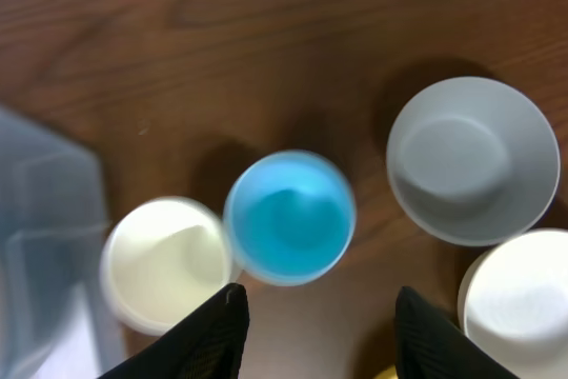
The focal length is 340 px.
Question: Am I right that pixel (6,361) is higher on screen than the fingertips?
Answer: No.

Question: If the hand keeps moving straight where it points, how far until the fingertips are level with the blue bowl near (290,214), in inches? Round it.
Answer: Approximately 7 inches.

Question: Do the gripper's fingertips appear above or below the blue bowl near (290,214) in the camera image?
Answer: Below.

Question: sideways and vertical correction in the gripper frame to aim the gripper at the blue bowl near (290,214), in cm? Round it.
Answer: Left 2 centimetres, down 6 centimetres.

